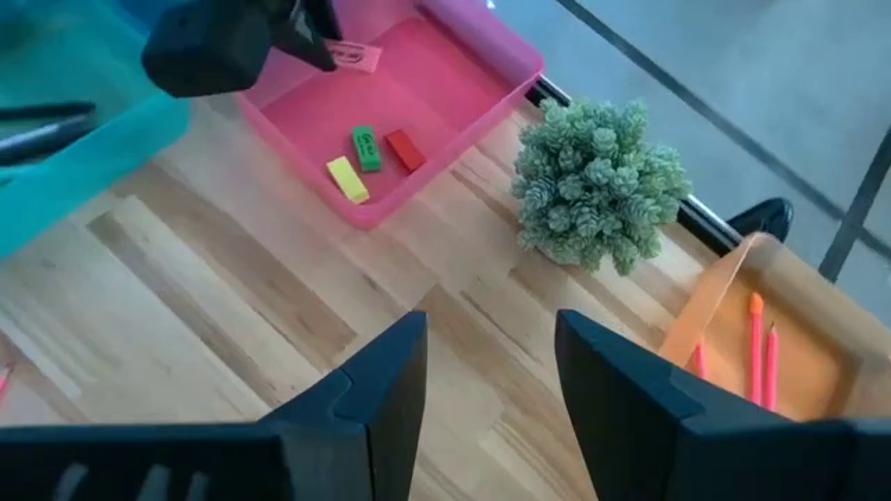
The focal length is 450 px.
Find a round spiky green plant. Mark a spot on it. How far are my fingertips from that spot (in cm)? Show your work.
Where the fingertips would meet: at (498, 328), depth ≈ 10.9 cm
Round spiky green plant: at (602, 185), depth ≈ 34.2 cm
Forward = object depth - fingertip depth = 34.2 - 10.9 = 23.3 cm
Right of the fingertips ≈ 10.1 cm
Down from the fingertips ≈ -6.9 cm
Straight-line distance = √(forward² + right² + down²) = √(23.3² + 10.1² + (-6.9)²) = 26.3 cm
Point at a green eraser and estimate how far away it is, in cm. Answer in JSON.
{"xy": [364, 137], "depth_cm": 45.0}
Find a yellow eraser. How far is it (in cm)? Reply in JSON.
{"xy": [341, 171], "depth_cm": 43.0}
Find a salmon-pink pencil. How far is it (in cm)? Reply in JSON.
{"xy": [756, 304], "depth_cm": 47.1}
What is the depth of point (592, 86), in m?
1.75
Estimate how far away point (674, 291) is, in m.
0.47
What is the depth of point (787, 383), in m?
0.45
